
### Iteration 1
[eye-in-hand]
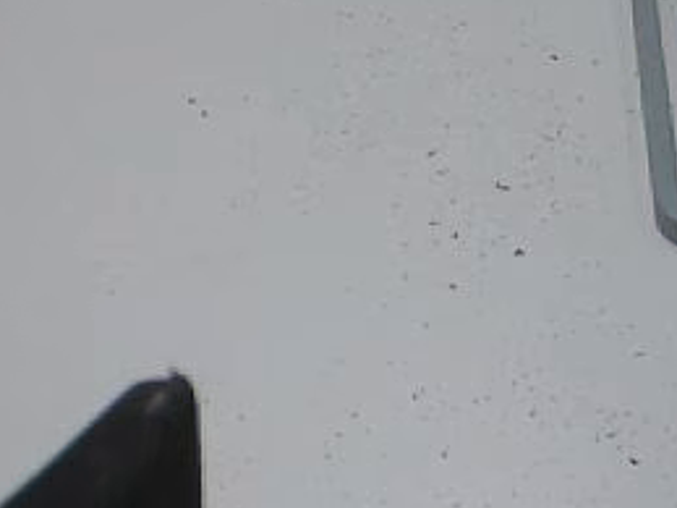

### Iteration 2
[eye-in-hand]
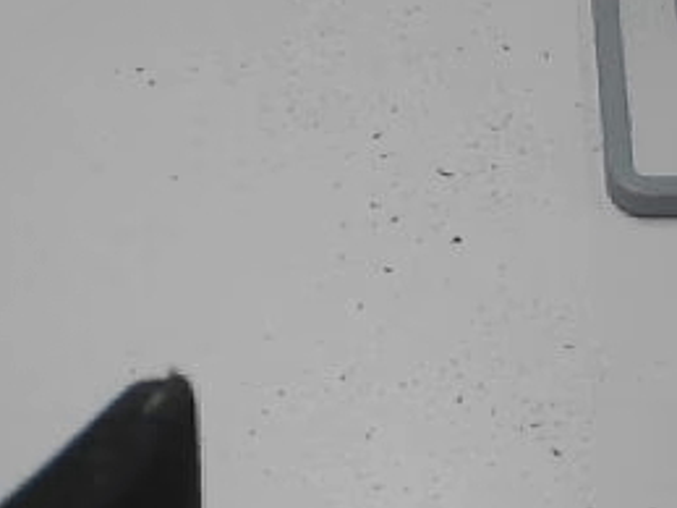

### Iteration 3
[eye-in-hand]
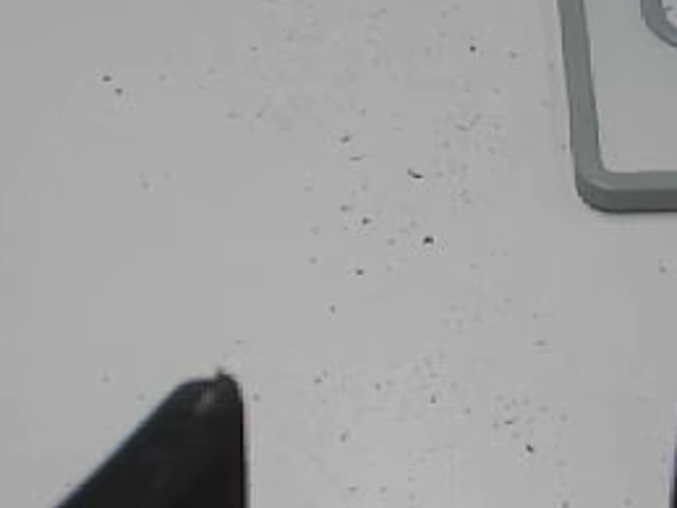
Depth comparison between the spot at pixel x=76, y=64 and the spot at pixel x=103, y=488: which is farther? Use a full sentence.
Checking the spot at pixel x=76, y=64 against the spot at pixel x=103, y=488, the farther from the camera turns out to be the spot at pixel x=76, y=64.
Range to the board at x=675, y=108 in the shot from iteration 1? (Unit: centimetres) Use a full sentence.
Measured from the camera, the board at x=675, y=108 in the shot from iteration 1 is 41.2 cm away.
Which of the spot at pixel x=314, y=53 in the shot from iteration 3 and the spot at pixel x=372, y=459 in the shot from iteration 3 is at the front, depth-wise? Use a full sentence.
Out of the spot at pixel x=314, y=53 in the shot from iteration 3 and the spot at pixel x=372, y=459 in the shot from iteration 3, closest to the camera is the spot at pixel x=372, y=459 in the shot from iteration 3.
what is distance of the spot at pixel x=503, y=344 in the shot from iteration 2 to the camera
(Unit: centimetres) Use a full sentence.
The distance between the lens and the spot at pixel x=503, y=344 in the shot from iteration 2 is 37.1 cm.
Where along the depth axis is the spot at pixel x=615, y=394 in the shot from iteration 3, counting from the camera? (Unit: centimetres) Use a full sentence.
The spot at pixel x=615, y=394 in the shot from iteration 3 is at a depth of 35.9 cm.
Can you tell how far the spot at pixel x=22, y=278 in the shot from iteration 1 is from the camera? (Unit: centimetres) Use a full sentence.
Along the camera's viewing axis, the spot at pixel x=22, y=278 in the shot from iteration 1 is 41.8 cm out.
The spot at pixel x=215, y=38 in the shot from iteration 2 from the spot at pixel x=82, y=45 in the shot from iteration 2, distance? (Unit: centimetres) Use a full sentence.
The 3D distance between the spot at pixel x=215, y=38 in the shot from iteration 2 and the spot at pixel x=82, y=45 in the shot from iteration 2 comes to 4.7 cm.
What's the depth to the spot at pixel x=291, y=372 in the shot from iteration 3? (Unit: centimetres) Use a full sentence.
Relative to the camera, the spot at pixel x=291, y=372 in the shot from iteration 3 sits at a depth of 37.4 cm.
